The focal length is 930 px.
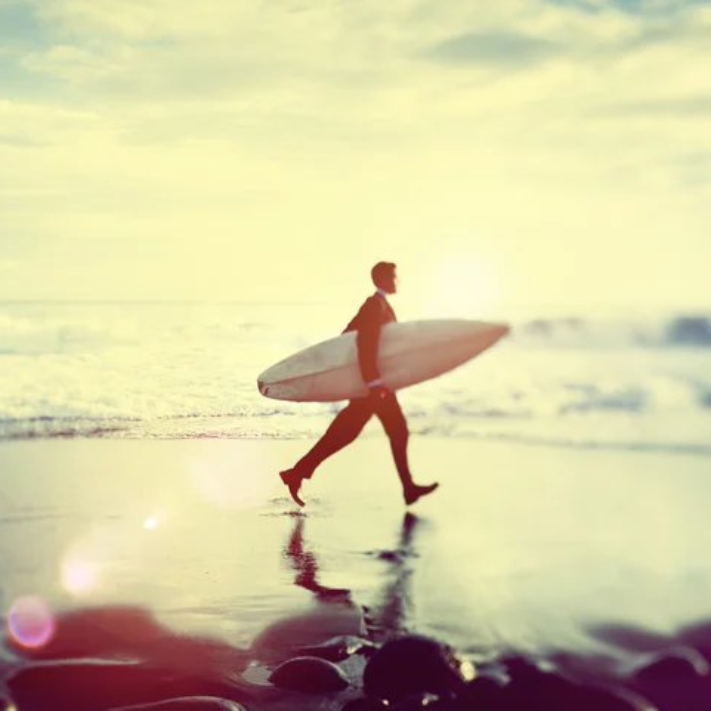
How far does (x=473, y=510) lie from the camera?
691 cm

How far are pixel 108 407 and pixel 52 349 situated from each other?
5108mm

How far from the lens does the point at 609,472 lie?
26.2 feet

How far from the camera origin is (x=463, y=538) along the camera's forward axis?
6.26 metres

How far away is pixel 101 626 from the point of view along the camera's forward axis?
192 inches

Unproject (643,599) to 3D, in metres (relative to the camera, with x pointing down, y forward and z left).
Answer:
(1.41, 5.45, -1.66)

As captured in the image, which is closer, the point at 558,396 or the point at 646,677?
the point at 646,677

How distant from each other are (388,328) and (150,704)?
11.1ft

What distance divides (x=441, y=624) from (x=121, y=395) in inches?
177

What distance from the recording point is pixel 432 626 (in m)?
4.81

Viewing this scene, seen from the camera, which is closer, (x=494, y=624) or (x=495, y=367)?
(x=494, y=624)

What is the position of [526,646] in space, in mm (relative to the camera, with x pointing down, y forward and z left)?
(1442, 4651, -848)

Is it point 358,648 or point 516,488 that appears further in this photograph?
point 516,488

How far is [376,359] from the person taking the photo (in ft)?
21.4

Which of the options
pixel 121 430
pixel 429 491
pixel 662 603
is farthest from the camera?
pixel 121 430

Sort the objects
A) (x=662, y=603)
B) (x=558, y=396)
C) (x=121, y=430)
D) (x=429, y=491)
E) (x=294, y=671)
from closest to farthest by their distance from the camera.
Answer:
1. (x=294, y=671)
2. (x=662, y=603)
3. (x=429, y=491)
4. (x=121, y=430)
5. (x=558, y=396)

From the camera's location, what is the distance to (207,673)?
4339 mm

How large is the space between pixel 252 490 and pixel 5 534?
1.87 meters

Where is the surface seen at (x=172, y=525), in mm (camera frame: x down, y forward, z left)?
(1179, 6428, 1270)

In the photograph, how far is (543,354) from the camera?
13477 millimetres

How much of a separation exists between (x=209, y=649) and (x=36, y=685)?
0.83m

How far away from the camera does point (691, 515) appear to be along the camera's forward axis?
6.82 meters

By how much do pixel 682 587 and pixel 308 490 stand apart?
9.44 ft
